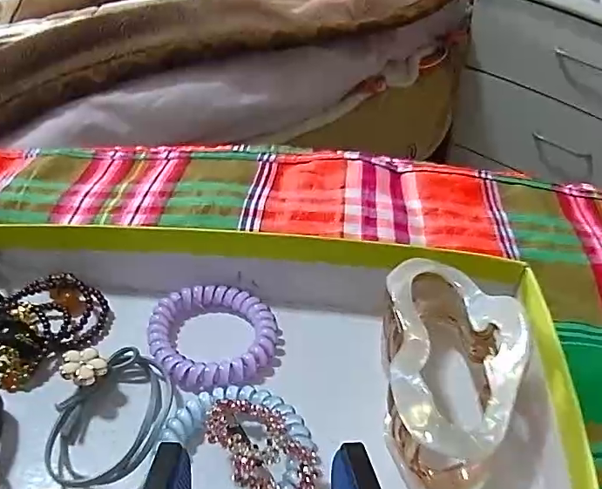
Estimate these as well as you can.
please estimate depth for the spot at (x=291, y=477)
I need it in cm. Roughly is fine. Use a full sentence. The spot at (x=291, y=477) is at a depth of 16 centimeters.
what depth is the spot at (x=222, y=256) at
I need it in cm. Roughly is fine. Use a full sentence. The picture puts the spot at (x=222, y=256) at a depth of 22 centimeters.
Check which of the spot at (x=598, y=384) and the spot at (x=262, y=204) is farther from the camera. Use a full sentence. Between the spot at (x=598, y=384) and the spot at (x=262, y=204), the one lying at greater depth is the spot at (x=262, y=204).
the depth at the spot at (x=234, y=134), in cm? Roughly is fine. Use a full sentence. Measured from the camera, the spot at (x=234, y=134) is 58 centimeters away.
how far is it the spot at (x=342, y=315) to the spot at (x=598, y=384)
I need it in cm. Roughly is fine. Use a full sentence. The actual distance between the spot at (x=342, y=315) and the spot at (x=598, y=384) is close to 12 centimeters.
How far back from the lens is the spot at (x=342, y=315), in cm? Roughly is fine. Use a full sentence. The camera sees the spot at (x=342, y=315) at a depth of 22 centimeters.
